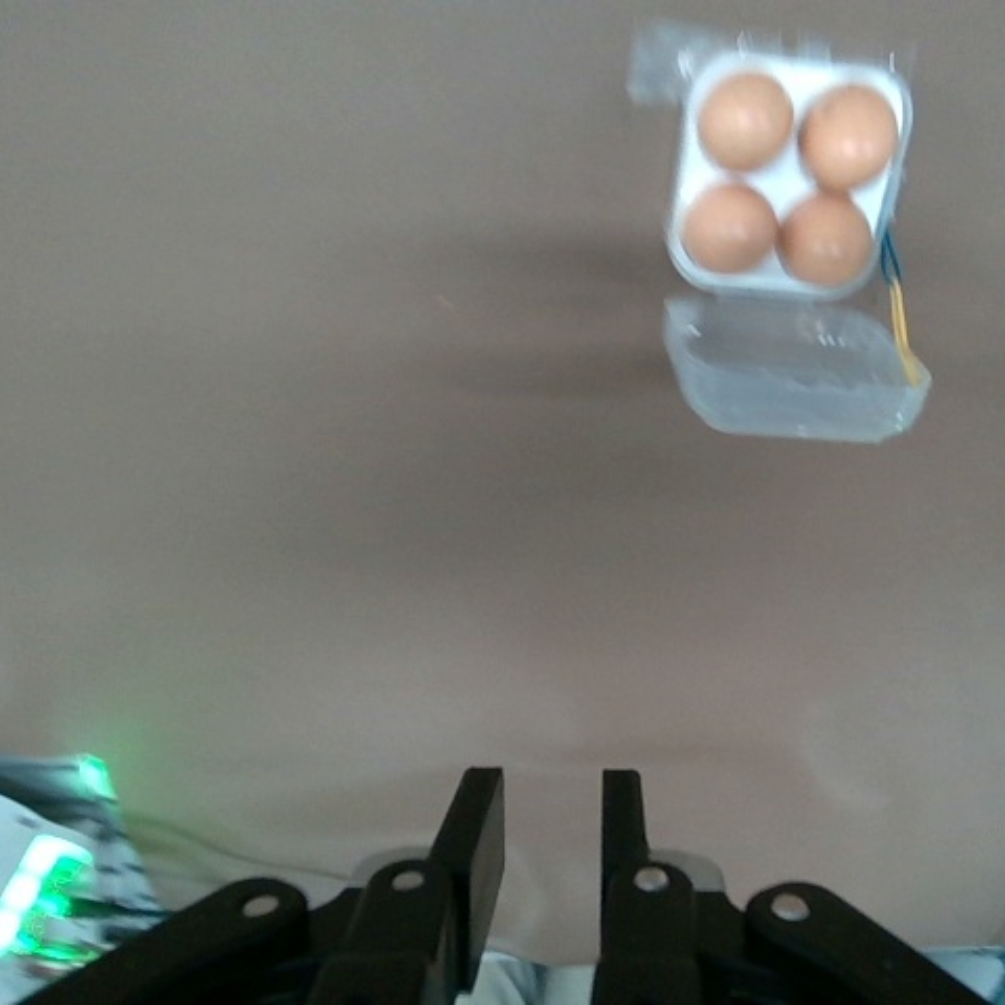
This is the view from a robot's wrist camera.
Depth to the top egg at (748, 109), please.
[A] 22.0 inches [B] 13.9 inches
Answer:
B
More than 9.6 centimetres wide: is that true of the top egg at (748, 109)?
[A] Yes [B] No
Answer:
B
